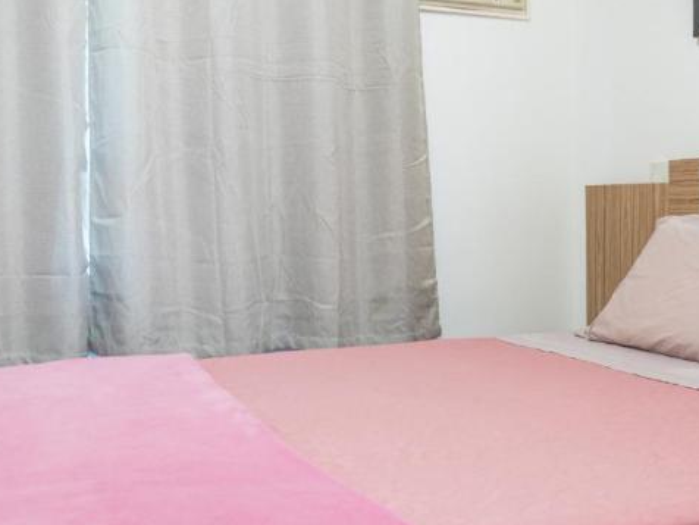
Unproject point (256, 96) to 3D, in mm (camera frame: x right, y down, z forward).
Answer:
(-261, -478, 2871)

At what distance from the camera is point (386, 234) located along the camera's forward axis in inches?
119

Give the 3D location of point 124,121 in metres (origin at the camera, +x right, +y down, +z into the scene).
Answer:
(-0.60, -0.38, 2.76)

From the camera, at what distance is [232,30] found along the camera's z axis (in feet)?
9.33

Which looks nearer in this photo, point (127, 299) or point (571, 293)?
point (127, 299)

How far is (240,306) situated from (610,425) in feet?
4.96

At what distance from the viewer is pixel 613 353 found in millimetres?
2278

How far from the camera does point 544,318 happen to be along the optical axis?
3.42 meters

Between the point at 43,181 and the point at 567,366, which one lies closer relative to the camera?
the point at 567,366

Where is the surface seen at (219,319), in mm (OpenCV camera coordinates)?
(-357, 161, 2821)

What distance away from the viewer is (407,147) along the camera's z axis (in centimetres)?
304

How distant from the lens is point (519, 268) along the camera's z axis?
3365mm

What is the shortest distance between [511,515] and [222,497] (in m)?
0.33

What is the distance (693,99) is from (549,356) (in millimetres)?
1060

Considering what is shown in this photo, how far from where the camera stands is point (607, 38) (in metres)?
3.23

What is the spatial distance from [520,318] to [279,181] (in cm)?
103

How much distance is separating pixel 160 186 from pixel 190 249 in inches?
7.5

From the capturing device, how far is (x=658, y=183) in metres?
2.90

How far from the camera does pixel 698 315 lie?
7.00 ft

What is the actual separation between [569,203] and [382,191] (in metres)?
0.80

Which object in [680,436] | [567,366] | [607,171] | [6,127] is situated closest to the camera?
[680,436]

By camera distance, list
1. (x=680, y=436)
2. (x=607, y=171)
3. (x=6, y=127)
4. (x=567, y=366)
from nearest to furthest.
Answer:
(x=680, y=436), (x=567, y=366), (x=6, y=127), (x=607, y=171)

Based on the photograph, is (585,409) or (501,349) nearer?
(585,409)
